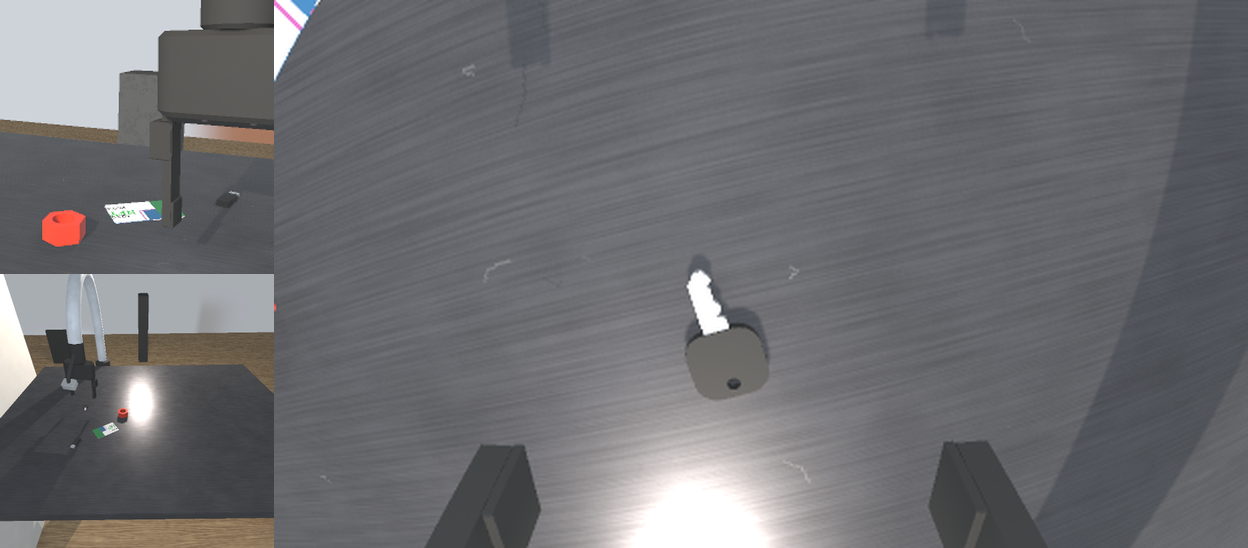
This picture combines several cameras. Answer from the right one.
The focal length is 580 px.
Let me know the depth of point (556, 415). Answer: 16.9 centimetres
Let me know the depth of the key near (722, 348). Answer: 16.2 centimetres
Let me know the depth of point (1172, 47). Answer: 14.2 centimetres
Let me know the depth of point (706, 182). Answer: 14.8 centimetres
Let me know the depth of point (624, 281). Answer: 15.5 centimetres
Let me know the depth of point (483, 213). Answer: 14.4 centimetres
